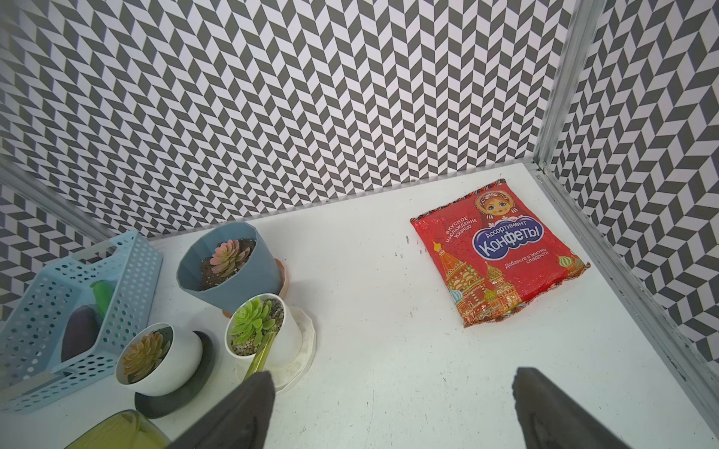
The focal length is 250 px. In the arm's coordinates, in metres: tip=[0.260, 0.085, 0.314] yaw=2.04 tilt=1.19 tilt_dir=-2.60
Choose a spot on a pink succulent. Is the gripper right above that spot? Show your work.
Pink succulent: at (227, 254)
Going straight down, the gripper lands at: (425, 444)
Error right in the picture ~ -0.302 m
Error up in the picture ~ 0.234 m
Picture right, in the arm's axes = (cos(yaw), sin(yaw)) = (cos(2.04), sin(2.04)) = (-0.452, 0.892)
Picture up, in the arm's axes = (-sin(yaw), cos(yaw)) = (-0.892, -0.452)
Move = error right * picture right + error up * picture up = -0.302 * (-0.452, 0.892) + 0.234 * (-0.892, -0.452) = (-0.072, -0.375) m
Target = tip + move = (0.260, 0.085) + (-0.072, -0.375) = (0.188, -0.290) m
Distance to move = sqrt((-0.072)**2 + (-0.375)**2) = 0.382 m
Lined up (within 0.02 m)? 0.382 >= 0.02, so no
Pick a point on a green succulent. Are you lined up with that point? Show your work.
Green succulent: at (253, 325)
Going straight down, the gripper lands at: (425, 444)
Error right in the picture ~ -0.231 m
Error up in the picture ~ 0.125 m
Picture right, in the arm's axes = (cos(yaw), sin(yaw)) = (cos(2.04), sin(2.04)) = (-0.452, 0.892)
Picture up, in the arm's axes = (-sin(yaw), cos(yaw)) = (-0.892, -0.452)
Move = error right * picture right + error up * picture up = -0.231 * (-0.452, 0.892) + 0.125 * (-0.892, -0.452) = (-0.007, -0.263) m
Target = tip + move = (0.260, 0.085) + (-0.007, -0.263) = (0.253, -0.178) m
Distance to move = sqrt((-0.007)**2 + (-0.263)**2) = 0.263 m
Lined up (within 0.02 m)? 0.263 >= 0.02, so no
